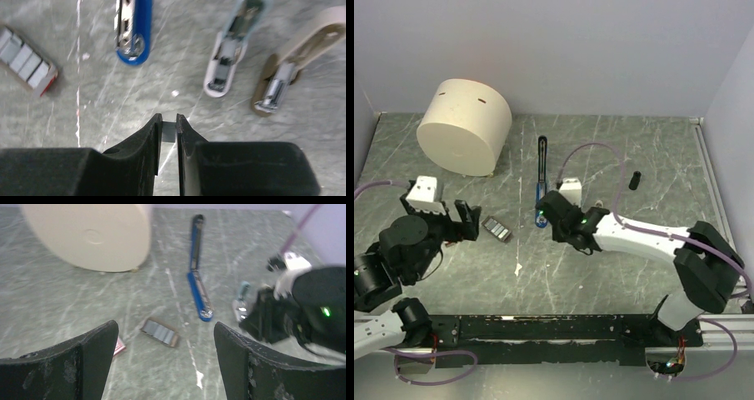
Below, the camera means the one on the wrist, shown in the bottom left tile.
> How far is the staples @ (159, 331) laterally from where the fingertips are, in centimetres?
Estimate: 2.4cm left.
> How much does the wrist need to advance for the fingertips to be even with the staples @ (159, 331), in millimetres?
Something like 130mm.
